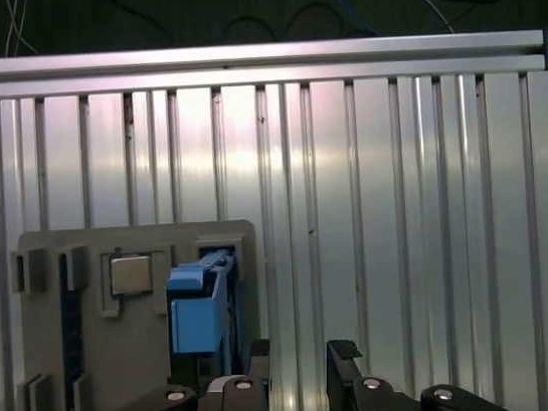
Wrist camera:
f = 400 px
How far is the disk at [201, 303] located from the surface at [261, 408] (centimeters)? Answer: approximately 10.2 cm
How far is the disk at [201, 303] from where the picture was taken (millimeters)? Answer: approximately 197 mm
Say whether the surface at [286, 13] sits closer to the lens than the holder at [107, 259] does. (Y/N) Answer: N
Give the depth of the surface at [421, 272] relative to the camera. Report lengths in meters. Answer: approximately 0.357 m
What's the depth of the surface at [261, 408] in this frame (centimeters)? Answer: approximately 10.0 cm
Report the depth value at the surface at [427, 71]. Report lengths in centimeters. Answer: approximately 35.8 cm
